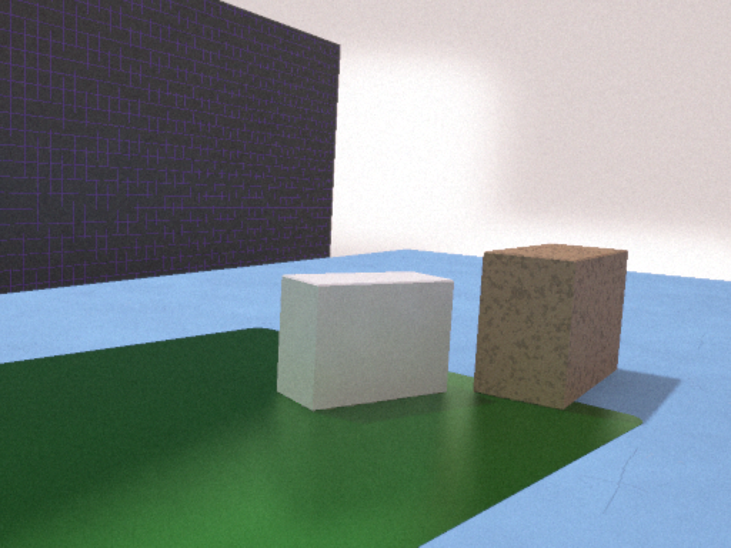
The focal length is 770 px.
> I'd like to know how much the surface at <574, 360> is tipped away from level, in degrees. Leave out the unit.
90
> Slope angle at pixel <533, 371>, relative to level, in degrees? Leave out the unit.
90
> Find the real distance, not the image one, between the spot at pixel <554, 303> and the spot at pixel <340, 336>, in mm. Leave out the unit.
102
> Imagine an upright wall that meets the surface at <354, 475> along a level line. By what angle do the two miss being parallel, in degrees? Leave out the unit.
90
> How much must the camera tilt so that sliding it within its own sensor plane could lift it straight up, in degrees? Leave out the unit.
7
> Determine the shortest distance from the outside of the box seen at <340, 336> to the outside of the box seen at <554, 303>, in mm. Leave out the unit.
14
